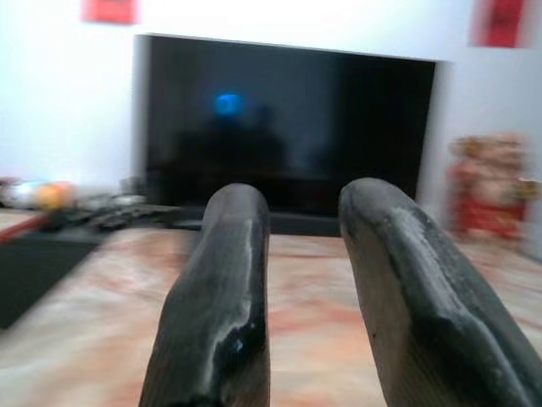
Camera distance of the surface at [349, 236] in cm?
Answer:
I'd estimate 9.3 centimeters.
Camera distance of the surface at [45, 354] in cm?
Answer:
I'd estimate 34.0 centimeters.
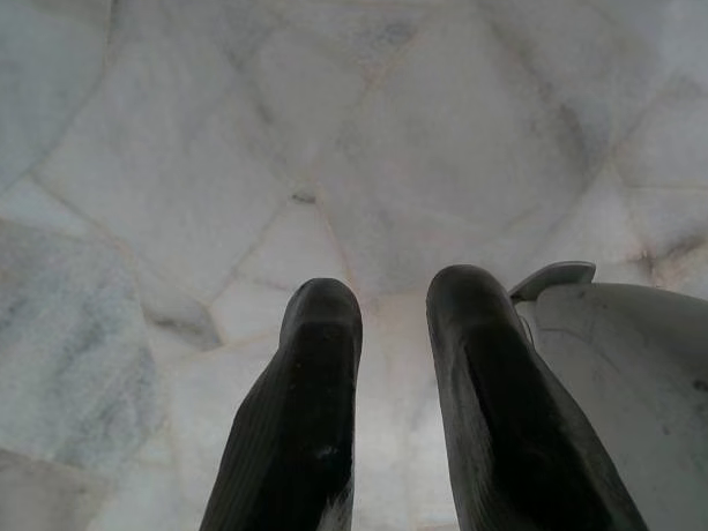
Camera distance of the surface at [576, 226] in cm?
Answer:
I'd estimate 58.9 centimeters.
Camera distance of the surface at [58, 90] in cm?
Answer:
I'd estimate 64.9 centimeters.
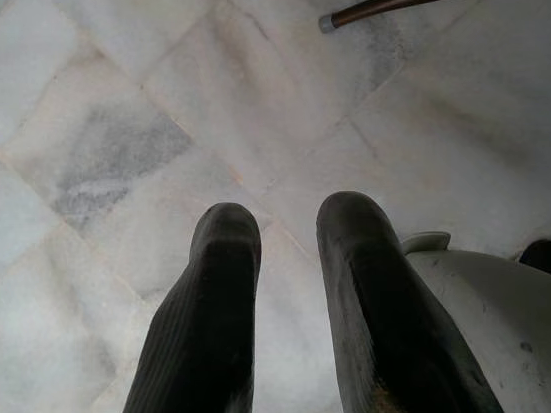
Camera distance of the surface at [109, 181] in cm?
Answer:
I'd estimate 65.8 centimeters.
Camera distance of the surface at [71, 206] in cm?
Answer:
I'd estimate 66.7 centimeters.
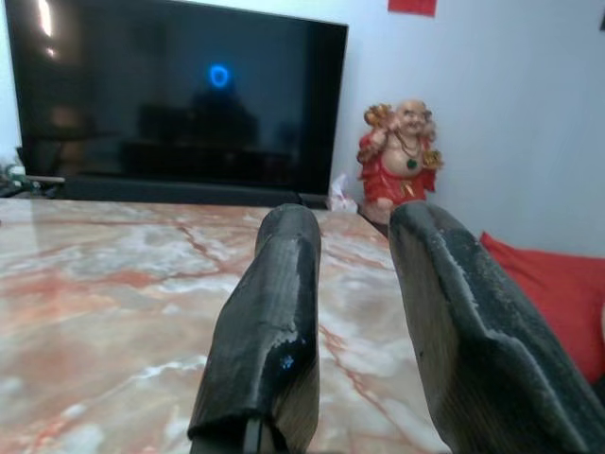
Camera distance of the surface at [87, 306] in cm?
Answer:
I'd estimate 38.6 centimeters.
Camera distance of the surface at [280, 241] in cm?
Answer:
I'd estimate 7.4 centimeters.
